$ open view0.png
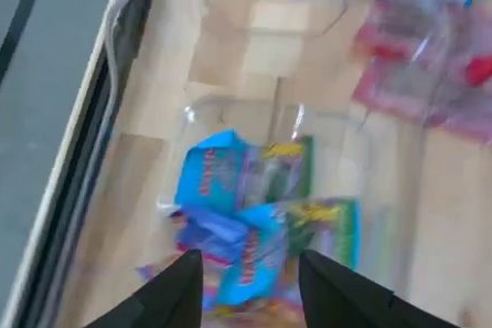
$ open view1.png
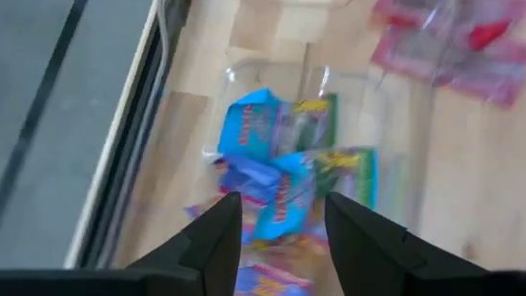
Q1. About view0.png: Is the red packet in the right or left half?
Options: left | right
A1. right

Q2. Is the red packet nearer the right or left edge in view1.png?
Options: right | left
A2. right

